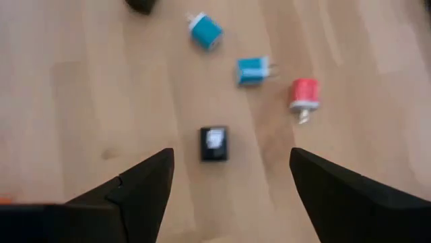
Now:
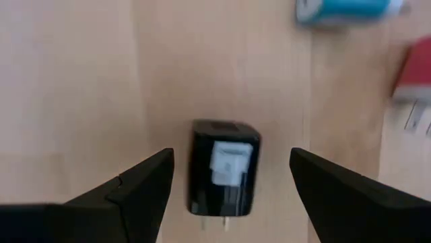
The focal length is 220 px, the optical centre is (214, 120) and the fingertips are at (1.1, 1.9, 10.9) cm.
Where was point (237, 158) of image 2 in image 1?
[218, 135]
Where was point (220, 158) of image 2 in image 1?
[210, 137]
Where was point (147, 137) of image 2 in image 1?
[179, 138]
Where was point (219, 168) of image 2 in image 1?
[211, 139]
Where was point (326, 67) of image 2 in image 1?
[255, 102]
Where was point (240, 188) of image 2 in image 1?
[221, 148]
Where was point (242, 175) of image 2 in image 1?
[220, 142]
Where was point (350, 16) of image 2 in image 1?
[253, 80]
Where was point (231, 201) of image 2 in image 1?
[217, 154]
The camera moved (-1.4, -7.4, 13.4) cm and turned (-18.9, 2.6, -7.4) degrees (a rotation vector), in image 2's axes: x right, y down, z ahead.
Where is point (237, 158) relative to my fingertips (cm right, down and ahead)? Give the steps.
Same point in image 1: (218, 135)
Lens distortion: small
With the camera's turn undone = (218, 135) rotated by (18.9, -2.6, 7.4) degrees = (211, 61)
Parallax in y = 61 - 158 = -97 px
Pixels from centre = 61 - 120 = -59 px
Depth = (focal length · move down - pixels from centre · move ahead) / parallax = (220 · (-7.4) - (-59) · 13.4) / (-97) = (-1628 - (-790.6)) / (-97) = -837.4 / (-97) = 8.6 cm
Right of the camera = (x - centre x) · depth / focal length = (237 - 214) · 8.6 / 220 = 0.9 cm
Down from the camera = (y - centre y) · depth / focal length = (158 - 120) · 8.6 / 220 = 1.5 cm
Offset = (right, down, depth) - fingertips = (0.9, 1.5, 8.6) - (1.1, 1.9, 10.9) = (-0.2, -0.4, -2.3) cm
Would closing now pinch that exact spot? maybe
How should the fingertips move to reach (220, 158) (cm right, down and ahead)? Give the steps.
Same point in image 1: (210, 137)
Lens distortion: small
With the camera's turn undone = (210, 137) rotated by (18.9, -2.6, 7.4) degrees = (202, 62)
Parallax in y = 62 - 158 = -96 px
Pixels from centre = 62 - 120 = -58 px
Depth = (focal length · move down - pixels from centre · move ahead) / parallax = (220 · (-7.4) - (-58) · 13.4) / (-96) = (-1628 - (-777.2)) / (-96) = -850.8 / (-96) = 8.9 cm
Right of the camera = (x - centre x) · depth / focal length = (220 - 214) · 8.9 / 220 = 0.2 cm
Down from the camera = (y - centre y) · depth / focal length = (158 - 120) · 8.9 / 220 = 1.5 cm
Offset = (right, down, depth) - fingertips = (0.2, 1.5, 8.9) - (1.1, 1.9, 10.9) = (-0.9, -0.4, -2.0) cm
Would closing now pinch that exact spot? yes
